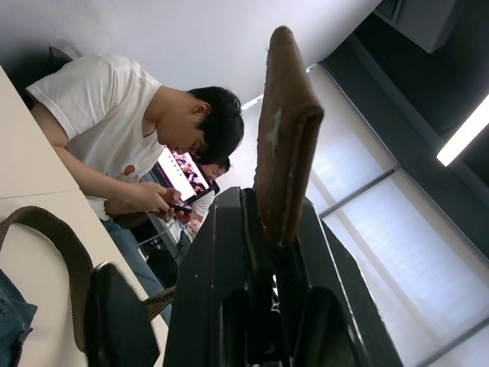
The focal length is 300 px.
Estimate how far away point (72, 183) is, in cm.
57.0
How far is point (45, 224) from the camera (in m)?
0.38
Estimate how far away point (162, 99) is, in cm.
89.0
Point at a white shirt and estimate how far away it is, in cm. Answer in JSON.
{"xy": [99, 95], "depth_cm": 76.4}
